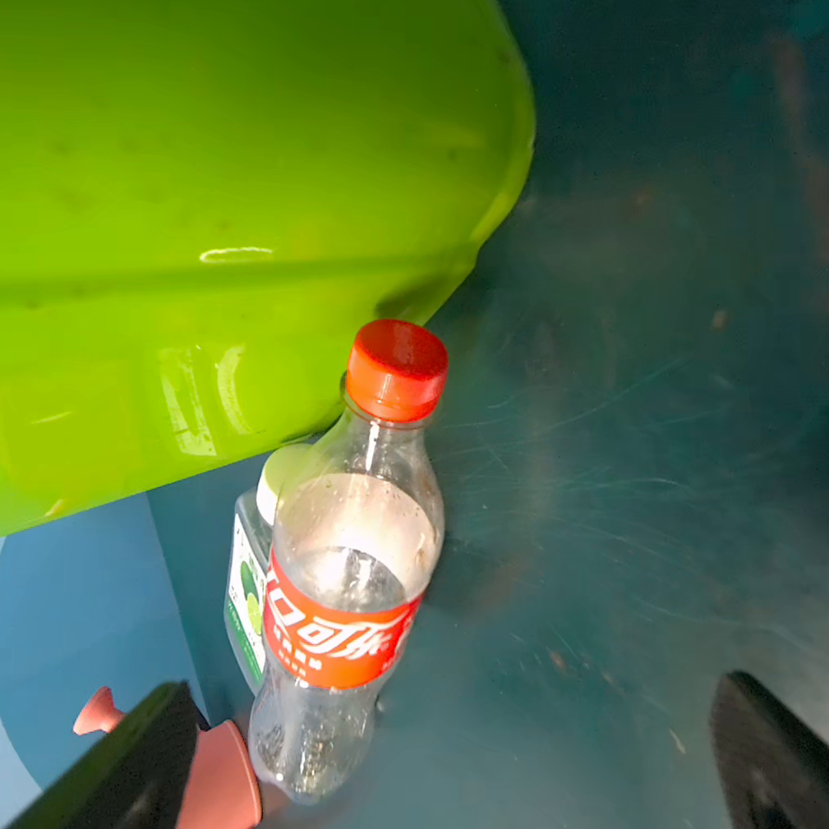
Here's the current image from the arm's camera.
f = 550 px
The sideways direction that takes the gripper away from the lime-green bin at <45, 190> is right.
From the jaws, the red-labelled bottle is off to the left as seen in the photo.
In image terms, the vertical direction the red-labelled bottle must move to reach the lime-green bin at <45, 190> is up.
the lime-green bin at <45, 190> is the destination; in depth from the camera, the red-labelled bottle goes closer
